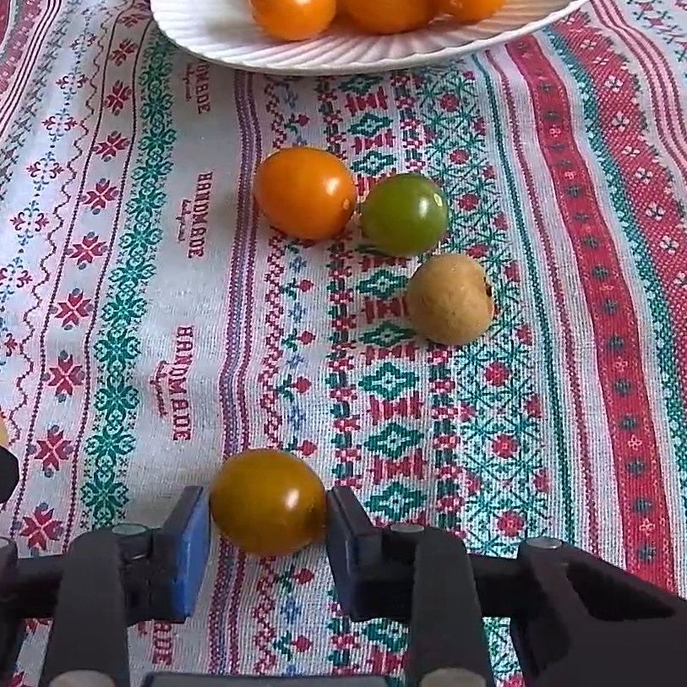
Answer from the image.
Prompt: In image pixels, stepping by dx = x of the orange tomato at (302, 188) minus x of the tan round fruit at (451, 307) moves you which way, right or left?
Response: left

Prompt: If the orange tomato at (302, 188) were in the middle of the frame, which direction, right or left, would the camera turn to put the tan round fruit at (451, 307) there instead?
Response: right

